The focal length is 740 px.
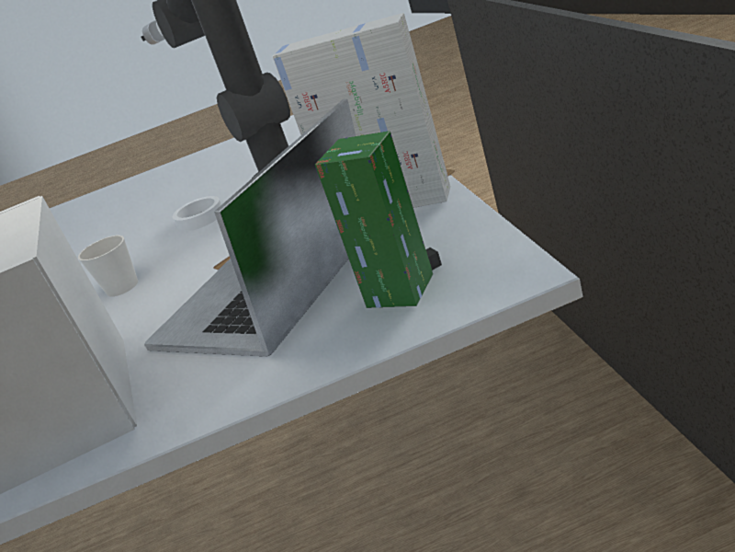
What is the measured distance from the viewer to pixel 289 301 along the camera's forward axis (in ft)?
3.141

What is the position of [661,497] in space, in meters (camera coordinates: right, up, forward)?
(0.562, -0.423, 1.418)

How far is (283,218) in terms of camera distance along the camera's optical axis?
93.0 centimetres

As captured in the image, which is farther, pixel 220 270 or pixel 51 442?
pixel 220 270

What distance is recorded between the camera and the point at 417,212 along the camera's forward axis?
1159mm

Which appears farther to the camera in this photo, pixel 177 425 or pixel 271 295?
pixel 271 295

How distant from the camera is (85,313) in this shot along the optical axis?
0.898m

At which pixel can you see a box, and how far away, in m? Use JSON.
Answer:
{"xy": [371, 93], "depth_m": 1.090}

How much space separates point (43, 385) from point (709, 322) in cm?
103.3

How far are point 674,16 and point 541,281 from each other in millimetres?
3648

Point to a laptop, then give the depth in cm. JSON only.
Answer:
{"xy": [266, 255], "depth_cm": 90.4}

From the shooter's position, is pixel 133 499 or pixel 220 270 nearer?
pixel 220 270

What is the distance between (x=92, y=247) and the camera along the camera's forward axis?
49.06 inches

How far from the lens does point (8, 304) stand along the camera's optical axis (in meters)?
0.777

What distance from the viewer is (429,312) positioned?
0.908 metres

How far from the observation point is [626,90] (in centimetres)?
121.9

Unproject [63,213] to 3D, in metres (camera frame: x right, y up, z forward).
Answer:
(-0.709, 0.145, 1.728)

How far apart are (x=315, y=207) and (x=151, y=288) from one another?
1.241 ft

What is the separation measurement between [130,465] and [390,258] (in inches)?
14.95
